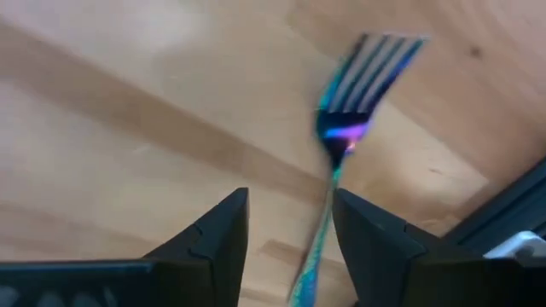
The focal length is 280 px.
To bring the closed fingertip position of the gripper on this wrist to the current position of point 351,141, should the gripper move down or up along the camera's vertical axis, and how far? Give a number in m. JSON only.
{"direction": "up", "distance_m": 0.024}

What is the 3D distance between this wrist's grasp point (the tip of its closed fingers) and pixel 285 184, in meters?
0.028

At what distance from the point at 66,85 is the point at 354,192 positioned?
13.4 centimetres

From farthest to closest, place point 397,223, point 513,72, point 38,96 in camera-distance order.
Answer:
point 513,72, point 38,96, point 397,223

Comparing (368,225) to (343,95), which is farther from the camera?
(343,95)

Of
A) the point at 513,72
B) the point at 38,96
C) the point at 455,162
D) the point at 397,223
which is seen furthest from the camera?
the point at 455,162

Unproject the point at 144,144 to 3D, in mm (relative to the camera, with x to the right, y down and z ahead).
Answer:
(-52, -3, 113)

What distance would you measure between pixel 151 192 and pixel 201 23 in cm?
7.7

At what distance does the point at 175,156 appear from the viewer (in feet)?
0.389

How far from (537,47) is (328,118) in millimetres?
93

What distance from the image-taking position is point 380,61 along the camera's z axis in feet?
0.353

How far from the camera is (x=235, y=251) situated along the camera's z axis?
8.1 cm

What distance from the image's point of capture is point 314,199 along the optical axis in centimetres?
14.5

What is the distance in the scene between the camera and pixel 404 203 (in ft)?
0.519

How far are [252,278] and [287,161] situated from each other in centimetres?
9.0

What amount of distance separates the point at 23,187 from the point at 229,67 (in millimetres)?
101

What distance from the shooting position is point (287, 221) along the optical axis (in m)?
0.151

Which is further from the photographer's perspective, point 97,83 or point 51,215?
point 51,215

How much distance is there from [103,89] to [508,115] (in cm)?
18.1

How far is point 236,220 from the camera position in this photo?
0.080m

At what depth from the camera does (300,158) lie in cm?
12.9

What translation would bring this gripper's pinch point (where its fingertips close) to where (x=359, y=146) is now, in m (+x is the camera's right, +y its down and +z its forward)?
(0.031, -0.021, 0.021)

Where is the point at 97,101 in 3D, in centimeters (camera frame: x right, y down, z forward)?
(-6.4, -1.9, 10.1)

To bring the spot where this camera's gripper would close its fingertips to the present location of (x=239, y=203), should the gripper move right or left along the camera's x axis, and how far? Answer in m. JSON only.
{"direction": "left", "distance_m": 0.021}

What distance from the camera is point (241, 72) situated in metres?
0.104

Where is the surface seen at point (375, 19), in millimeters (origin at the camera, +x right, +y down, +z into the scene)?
(38, -48, 100)

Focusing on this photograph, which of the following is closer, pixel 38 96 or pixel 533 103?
pixel 38 96
